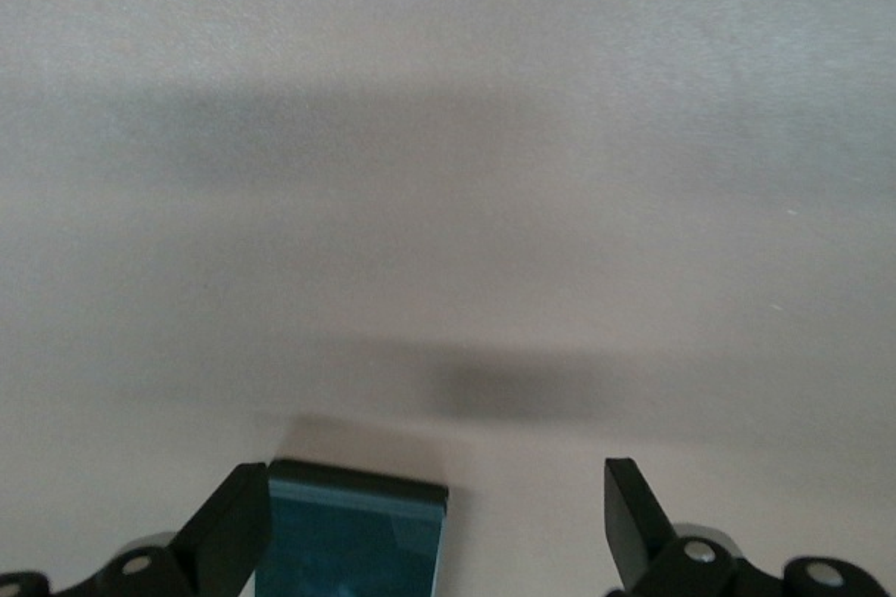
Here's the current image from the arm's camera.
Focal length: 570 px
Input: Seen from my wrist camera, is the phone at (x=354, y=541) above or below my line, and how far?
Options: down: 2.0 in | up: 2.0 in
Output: down: 2.0 in
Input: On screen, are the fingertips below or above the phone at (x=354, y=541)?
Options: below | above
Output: above
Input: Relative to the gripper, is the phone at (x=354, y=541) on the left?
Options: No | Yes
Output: Yes
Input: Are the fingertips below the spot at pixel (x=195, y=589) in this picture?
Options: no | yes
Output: no
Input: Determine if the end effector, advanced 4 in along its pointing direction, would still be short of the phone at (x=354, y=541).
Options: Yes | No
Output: No
